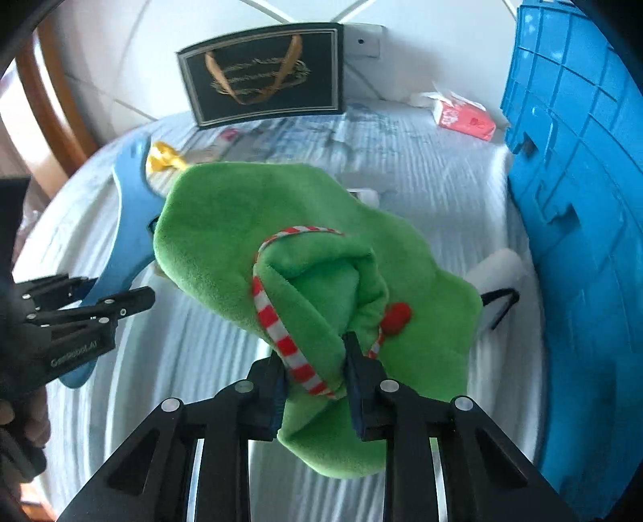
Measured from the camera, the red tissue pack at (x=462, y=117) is 31.4 centimeters away.
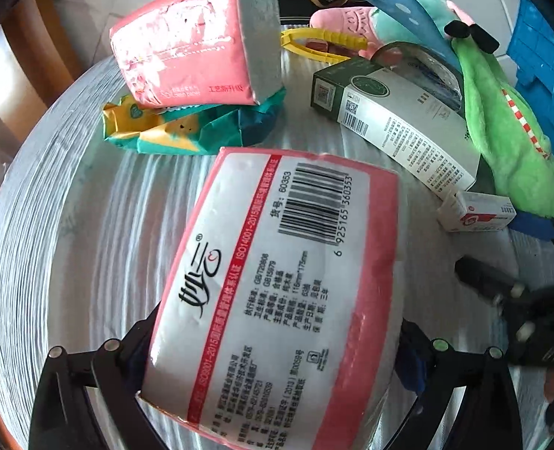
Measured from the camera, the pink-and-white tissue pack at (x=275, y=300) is 6.6 centimeters away.
